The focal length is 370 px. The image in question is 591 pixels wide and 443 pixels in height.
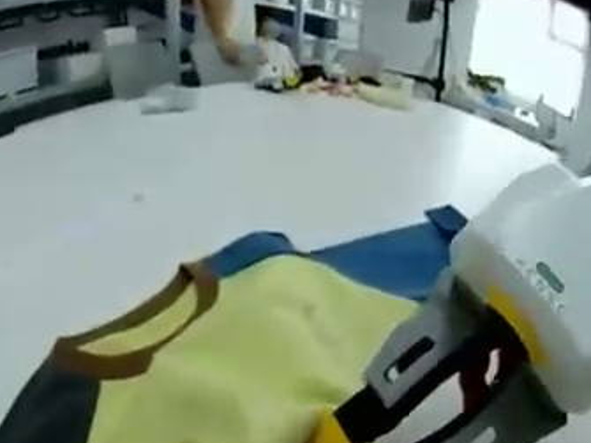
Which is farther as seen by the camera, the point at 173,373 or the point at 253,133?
the point at 253,133

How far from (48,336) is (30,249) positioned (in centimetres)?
13.7

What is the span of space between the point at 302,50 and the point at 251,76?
2460mm

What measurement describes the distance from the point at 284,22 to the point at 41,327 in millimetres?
3877

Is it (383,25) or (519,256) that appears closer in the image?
(519,256)

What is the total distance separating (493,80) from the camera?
10.941 ft

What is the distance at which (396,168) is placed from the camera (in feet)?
2.084

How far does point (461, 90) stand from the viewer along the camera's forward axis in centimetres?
299.0

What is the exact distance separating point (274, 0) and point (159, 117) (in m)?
3.120

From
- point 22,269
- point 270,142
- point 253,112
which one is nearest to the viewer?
point 22,269

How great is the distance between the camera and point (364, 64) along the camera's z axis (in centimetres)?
293.7

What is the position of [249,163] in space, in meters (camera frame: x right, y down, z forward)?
(-0.066, -0.088, 0.557)

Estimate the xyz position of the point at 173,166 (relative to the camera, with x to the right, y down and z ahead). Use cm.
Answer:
(-17.2, -8.3, 52.2)

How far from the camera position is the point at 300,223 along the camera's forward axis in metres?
0.411

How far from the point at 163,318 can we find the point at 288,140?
0.497 m

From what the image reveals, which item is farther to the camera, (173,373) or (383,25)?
(383,25)

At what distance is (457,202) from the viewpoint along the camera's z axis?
0.553 metres

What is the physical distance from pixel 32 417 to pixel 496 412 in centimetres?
24.6

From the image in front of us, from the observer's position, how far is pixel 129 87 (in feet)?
6.507

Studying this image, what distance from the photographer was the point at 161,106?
84.0 cm

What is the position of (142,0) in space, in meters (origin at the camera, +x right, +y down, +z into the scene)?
(-1.068, -1.826, 2.437)

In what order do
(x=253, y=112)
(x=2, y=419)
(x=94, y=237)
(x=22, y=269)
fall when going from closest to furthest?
(x=2, y=419)
(x=22, y=269)
(x=94, y=237)
(x=253, y=112)

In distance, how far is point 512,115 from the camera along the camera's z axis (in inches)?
109.50
